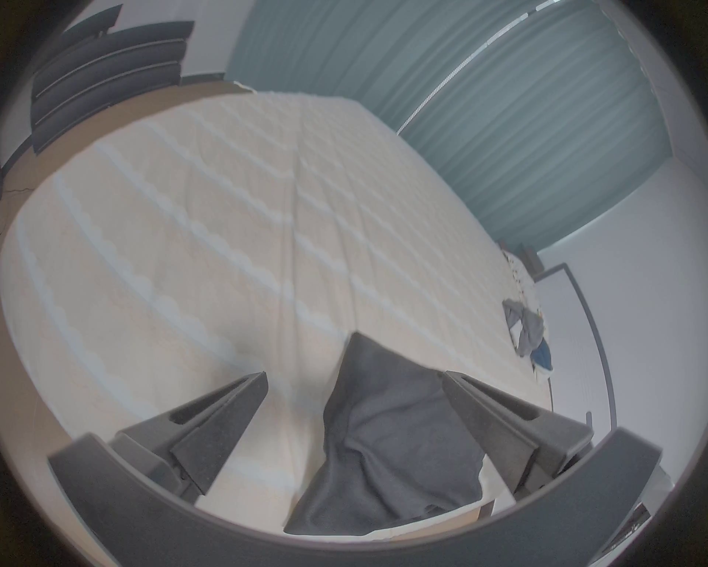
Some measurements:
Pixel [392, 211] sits 39 cm from the camera.
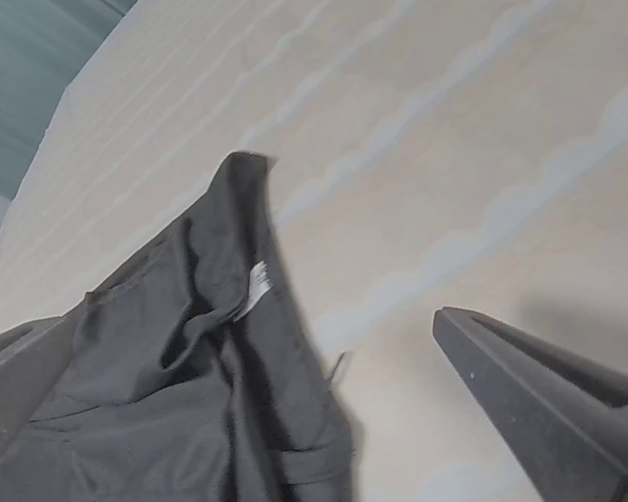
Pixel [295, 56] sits 28 cm from the camera.
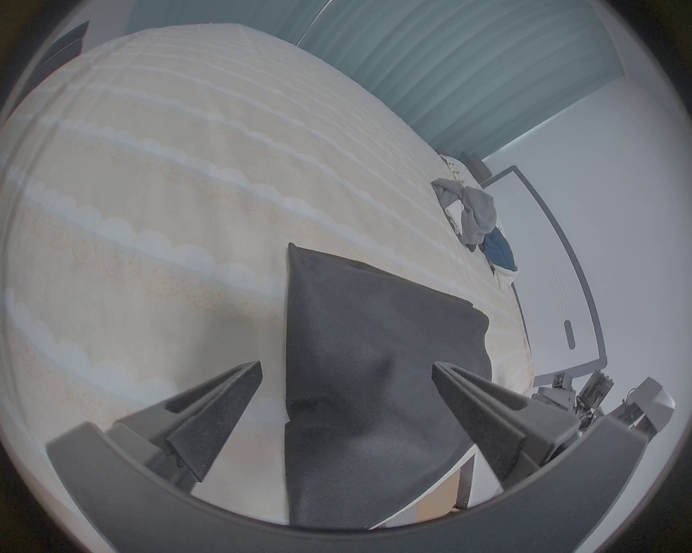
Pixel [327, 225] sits 17 cm from the camera.
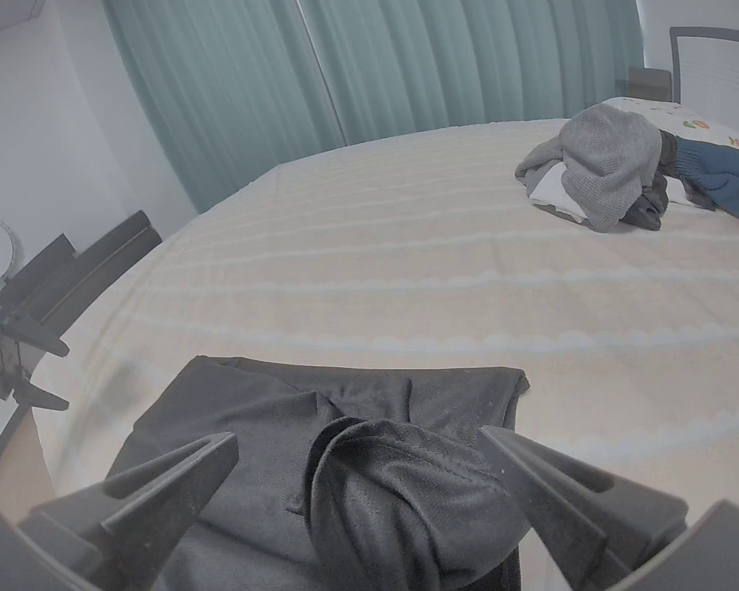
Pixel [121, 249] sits 153 cm from the camera.
